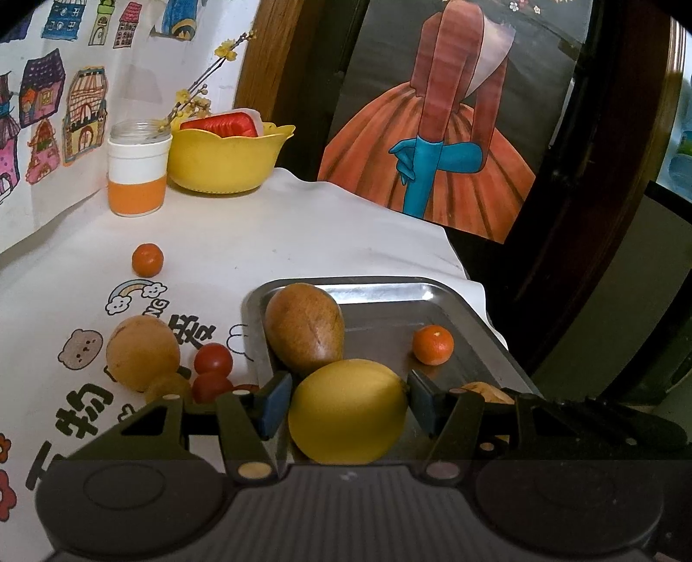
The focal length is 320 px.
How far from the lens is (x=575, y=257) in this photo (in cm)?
73.8

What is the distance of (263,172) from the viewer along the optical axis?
42.0 centimetres

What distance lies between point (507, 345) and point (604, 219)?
0.53 m

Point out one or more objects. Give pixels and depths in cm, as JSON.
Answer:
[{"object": "yellow lemon-like fruit", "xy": [346, 415], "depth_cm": 12.5}, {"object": "round brown fruit", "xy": [143, 352], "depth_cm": 14.9}, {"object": "metal tray", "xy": [389, 287], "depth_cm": 30.5}, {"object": "oval brown fruit", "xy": [304, 328], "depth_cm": 18.9}, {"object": "yellow bowl", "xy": [225, 160], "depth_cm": 35.7}, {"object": "tangerine", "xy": [433, 345], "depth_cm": 23.5}]

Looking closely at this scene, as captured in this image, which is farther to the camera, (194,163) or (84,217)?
(194,163)

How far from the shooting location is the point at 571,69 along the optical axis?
56.9cm

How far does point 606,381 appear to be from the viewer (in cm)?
54.9

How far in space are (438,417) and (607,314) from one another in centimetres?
76.7

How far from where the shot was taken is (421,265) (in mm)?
403

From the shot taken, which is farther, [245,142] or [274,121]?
[274,121]

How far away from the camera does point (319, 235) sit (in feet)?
1.30

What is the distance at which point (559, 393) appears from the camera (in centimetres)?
70.0

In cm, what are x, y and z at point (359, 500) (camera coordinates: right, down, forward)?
(0.2, 3.8, 5.2)

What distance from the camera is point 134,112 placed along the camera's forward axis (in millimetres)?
296

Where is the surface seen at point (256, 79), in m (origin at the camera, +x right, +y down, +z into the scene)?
(-0.168, -0.396, 0.458)

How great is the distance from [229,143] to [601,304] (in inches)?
33.24

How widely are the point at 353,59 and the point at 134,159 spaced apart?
0.58 metres
